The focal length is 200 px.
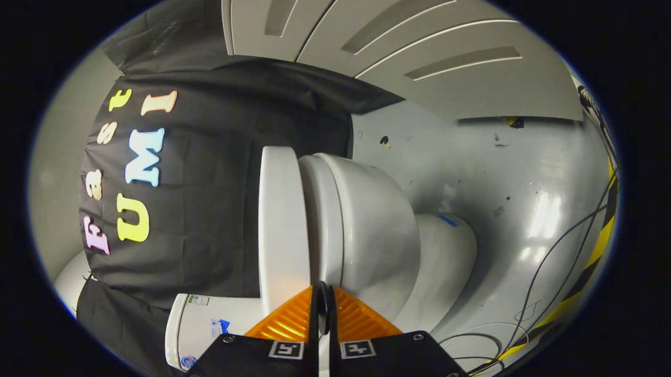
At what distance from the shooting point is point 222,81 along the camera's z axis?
2.839 ft

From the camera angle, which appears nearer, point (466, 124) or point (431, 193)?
point (466, 124)

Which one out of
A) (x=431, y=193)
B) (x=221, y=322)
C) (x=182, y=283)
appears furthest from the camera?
(x=182, y=283)

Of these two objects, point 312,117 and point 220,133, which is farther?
point 312,117

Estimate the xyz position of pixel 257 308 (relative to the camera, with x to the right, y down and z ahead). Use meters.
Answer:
(-0.191, 0.335, 0.386)

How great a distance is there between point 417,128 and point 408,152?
106 millimetres

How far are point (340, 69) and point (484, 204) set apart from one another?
18.21 inches

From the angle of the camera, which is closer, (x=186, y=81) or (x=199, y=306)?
(x=199, y=306)

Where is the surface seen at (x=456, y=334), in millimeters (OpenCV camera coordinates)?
(329, 424, 317)

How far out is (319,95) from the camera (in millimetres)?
1017

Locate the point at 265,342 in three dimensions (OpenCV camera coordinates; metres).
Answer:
(-0.029, 0.073, 0.057)

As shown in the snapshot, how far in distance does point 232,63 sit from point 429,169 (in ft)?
3.50

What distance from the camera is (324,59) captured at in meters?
0.28

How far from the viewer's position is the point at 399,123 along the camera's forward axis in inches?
29.00

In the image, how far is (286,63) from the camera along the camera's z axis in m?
0.82

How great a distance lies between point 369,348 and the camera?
0.06 metres

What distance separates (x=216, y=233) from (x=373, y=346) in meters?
1.07

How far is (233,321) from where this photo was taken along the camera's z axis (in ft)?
1.05

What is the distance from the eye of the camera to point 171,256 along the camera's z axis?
808 millimetres

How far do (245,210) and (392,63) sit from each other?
0.95m

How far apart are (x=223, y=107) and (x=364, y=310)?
1.21 metres

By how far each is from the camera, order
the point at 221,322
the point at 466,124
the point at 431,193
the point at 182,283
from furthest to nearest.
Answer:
the point at 182,283, the point at 431,193, the point at 466,124, the point at 221,322

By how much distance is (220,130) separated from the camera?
918 mm
